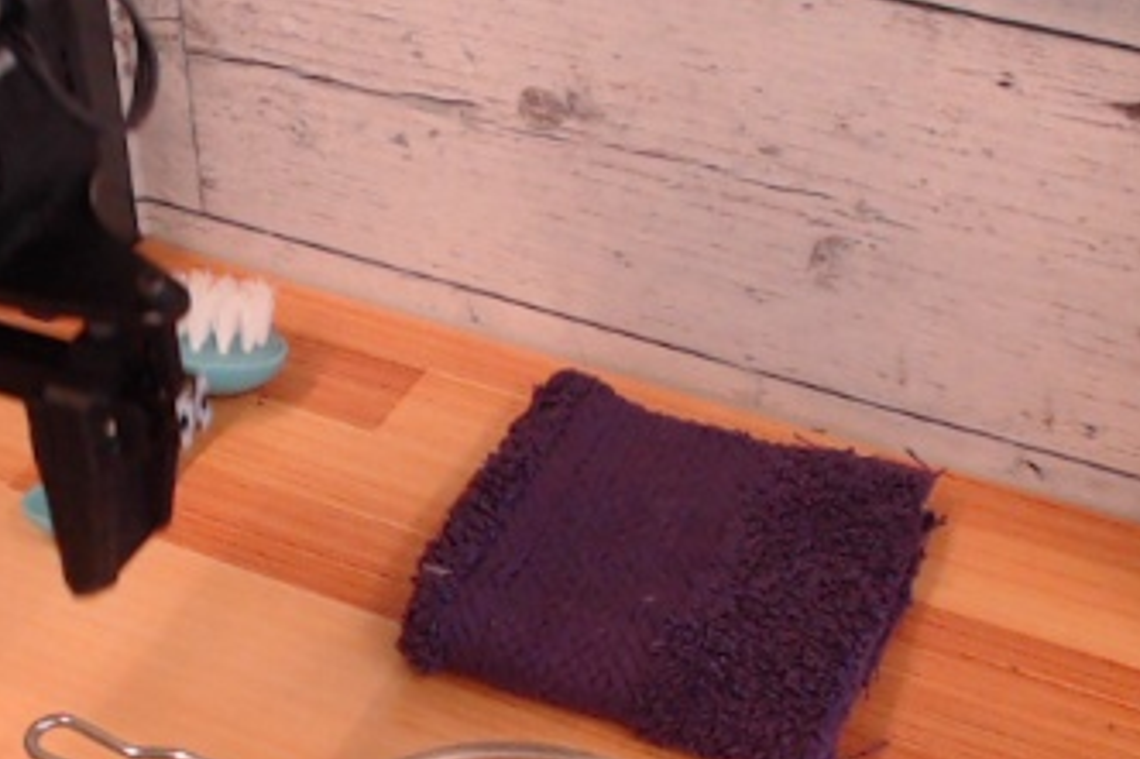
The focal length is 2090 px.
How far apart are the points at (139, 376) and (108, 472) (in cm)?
1.8
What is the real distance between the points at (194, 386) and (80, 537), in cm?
3.8
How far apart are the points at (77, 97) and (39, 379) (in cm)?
5.2
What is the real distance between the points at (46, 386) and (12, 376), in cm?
1.3
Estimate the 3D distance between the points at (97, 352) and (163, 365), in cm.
1.2
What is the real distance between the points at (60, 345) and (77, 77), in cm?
4.8
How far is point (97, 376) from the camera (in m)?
0.368
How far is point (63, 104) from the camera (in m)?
0.377
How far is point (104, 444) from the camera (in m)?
0.372
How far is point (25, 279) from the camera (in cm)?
36.6
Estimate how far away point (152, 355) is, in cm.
36.7
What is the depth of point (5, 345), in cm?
38.4
